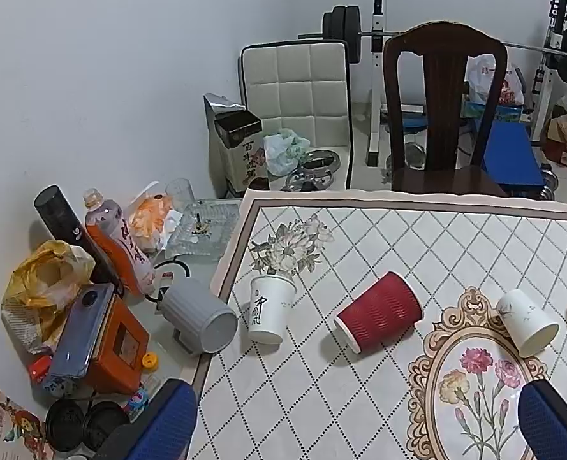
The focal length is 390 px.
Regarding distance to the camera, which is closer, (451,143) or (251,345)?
(251,345)

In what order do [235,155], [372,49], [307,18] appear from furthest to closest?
[307,18] > [372,49] > [235,155]

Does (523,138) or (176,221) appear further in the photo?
(523,138)

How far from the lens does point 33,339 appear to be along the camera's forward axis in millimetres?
513

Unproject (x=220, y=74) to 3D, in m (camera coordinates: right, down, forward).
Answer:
(-0.233, -0.540, 1.287)

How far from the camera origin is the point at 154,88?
3.006ft

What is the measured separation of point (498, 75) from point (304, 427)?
1.227 m

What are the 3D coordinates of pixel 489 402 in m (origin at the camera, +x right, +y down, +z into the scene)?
(0.277, 0.237, 0.446)

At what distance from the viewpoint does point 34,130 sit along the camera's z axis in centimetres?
56.4

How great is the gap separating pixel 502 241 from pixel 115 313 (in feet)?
2.219

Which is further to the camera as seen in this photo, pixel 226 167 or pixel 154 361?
pixel 226 167

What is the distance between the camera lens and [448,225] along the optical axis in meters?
0.696

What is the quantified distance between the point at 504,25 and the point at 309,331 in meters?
2.230

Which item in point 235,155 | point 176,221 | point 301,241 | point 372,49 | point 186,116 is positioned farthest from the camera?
point 372,49

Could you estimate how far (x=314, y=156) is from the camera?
4.697 ft

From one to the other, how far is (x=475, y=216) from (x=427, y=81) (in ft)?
2.242

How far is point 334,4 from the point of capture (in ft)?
6.589

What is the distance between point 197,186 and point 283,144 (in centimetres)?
35.8

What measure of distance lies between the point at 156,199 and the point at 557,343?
809 millimetres

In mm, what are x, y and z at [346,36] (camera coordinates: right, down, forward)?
(271, -967, 1764)

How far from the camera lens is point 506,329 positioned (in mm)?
520

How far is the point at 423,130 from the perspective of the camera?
2.187 m

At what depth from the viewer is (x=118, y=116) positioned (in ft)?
2.597
